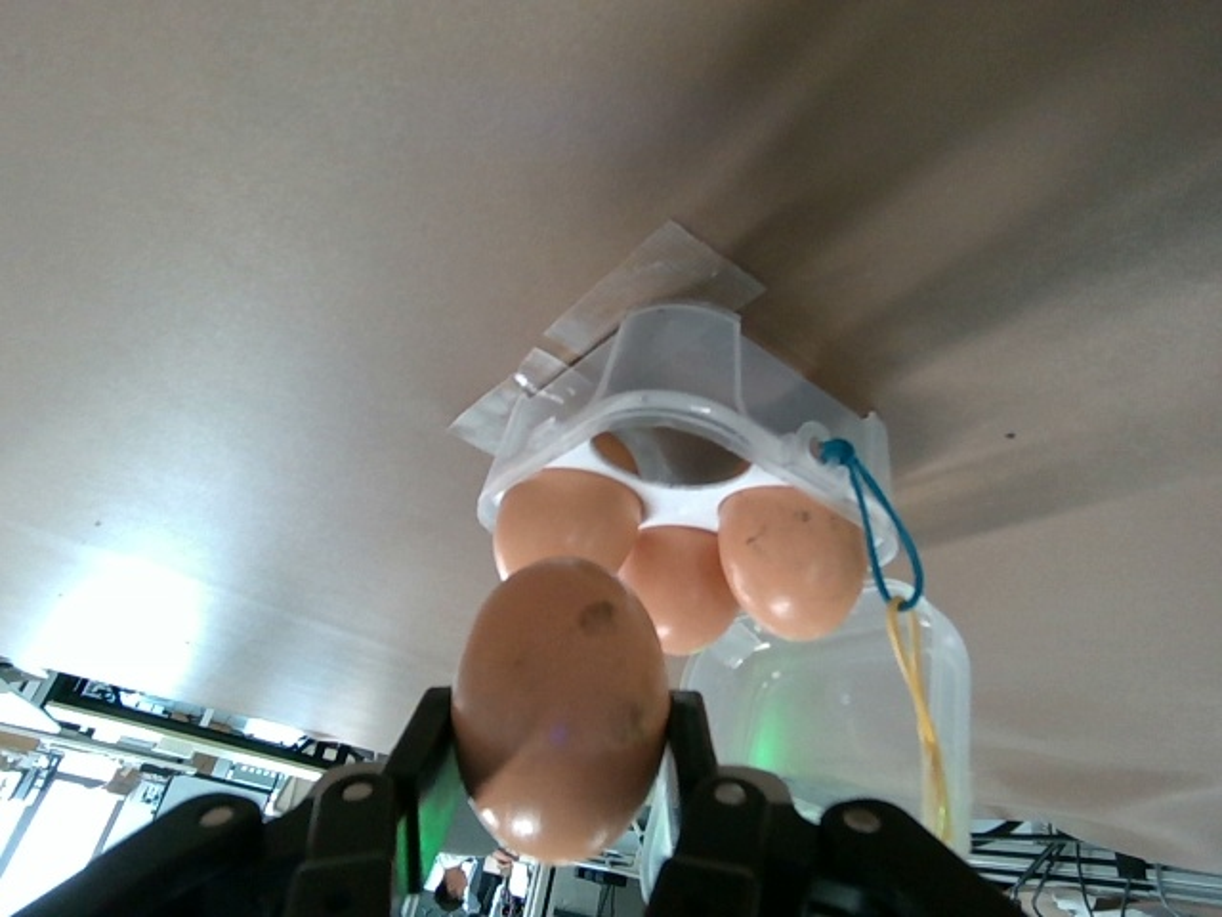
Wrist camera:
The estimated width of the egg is 1.6 inches.
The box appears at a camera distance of 6.7 inches.
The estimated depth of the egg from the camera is 5.2 inches.
